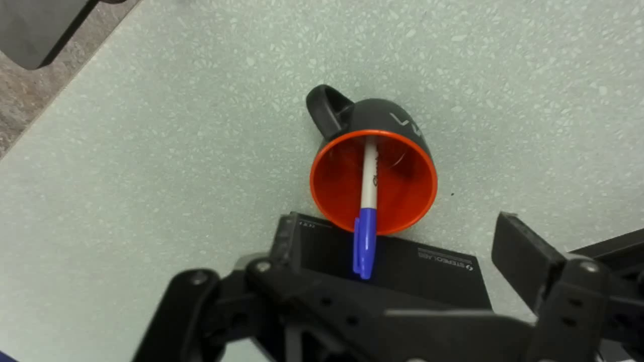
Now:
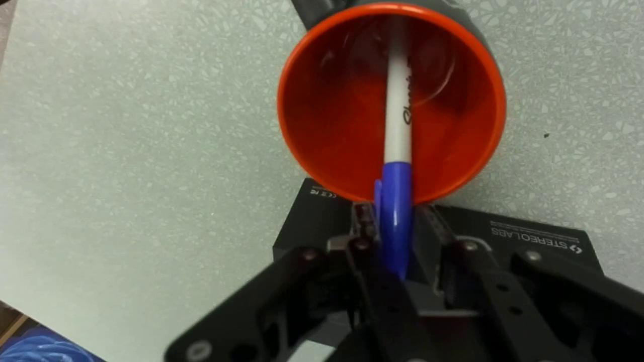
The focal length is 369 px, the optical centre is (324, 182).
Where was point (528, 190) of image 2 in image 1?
[441, 228]
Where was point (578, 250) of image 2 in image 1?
[471, 268]
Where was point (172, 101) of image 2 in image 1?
[195, 149]
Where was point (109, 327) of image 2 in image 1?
[67, 343]
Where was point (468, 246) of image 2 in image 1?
on the gripper
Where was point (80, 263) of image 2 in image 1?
[59, 277]
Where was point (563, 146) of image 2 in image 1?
[462, 201]
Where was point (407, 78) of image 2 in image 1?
[376, 158]
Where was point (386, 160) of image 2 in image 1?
[362, 206]
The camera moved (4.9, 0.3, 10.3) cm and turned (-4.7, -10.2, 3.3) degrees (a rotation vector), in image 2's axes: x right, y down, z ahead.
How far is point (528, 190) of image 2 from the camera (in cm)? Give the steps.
In image 1: (441, 228)
Lens distortion: small
Corrected for the turn = (441, 228) rotated by (4.7, 10.2, -3.3) degrees = (519, 191)
Disparity in x = 519 - 528 = -9 px, too small to triangulate
Depth ≈ 24.3 cm
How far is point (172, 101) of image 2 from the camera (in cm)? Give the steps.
In image 1: (195, 149)
Lens distortion: small
Corrected for the turn = (195, 149) rotated by (4.7, 10.2, -3.3) degrees = (262, 126)
Disparity in x = 262 - 172 = 90 px
Pixels from centre = 262 - 324 = -62 px
Depth = (focal length * move right - pixels from centre * move ahead) / disparity = (369 * 4.9 - (-62) * 10.3) / 90 = (1808.1 - (-638.6)) / 90 = 2446.7 / 90 = 27.2 cm
